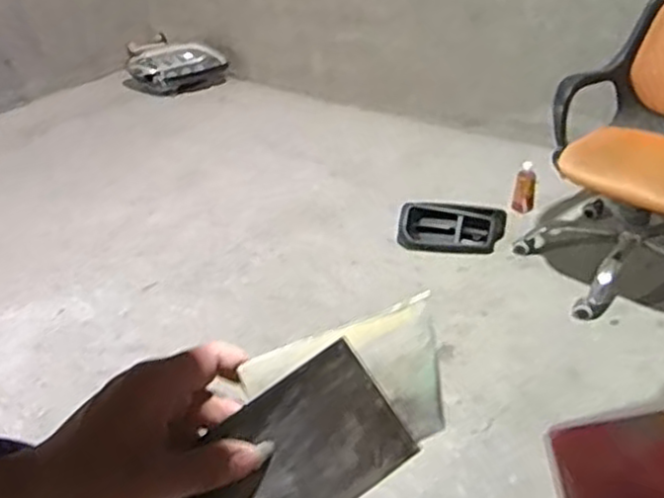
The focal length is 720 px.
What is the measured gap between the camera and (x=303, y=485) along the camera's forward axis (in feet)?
1.261

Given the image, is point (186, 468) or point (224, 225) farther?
point (224, 225)

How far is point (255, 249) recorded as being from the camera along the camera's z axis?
7.945 ft

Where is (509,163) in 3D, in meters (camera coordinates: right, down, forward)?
(0.641, -0.312, 2.679)

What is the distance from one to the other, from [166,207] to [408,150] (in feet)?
3.234

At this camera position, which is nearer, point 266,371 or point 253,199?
point 266,371

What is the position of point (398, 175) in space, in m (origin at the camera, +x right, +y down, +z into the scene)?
(0.251, -0.281, 2.774)

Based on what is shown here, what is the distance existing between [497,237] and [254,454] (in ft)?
7.170

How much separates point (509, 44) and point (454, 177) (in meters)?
0.576

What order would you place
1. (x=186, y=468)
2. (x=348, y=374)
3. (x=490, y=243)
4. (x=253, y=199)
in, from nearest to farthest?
1. (x=186, y=468)
2. (x=348, y=374)
3. (x=490, y=243)
4. (x=253, y=199)

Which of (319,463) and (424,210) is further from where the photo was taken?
(424,210)

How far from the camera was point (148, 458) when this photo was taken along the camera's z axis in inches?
14.10

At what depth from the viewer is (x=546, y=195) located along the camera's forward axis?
256.9 centimetres

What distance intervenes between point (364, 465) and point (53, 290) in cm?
205.0

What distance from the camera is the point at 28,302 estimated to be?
2188 mm

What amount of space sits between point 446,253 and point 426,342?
6.597ft

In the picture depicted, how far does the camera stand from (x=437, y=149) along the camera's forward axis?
2.872 metres

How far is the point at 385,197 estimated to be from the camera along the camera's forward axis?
2645 mm

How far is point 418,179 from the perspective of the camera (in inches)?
106.99

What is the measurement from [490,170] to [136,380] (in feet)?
7.921

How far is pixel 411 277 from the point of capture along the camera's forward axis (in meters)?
2.323

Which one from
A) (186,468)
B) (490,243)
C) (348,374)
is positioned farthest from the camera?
(490,243)

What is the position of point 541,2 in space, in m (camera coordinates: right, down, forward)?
(0.766, -0.905, 2.696)
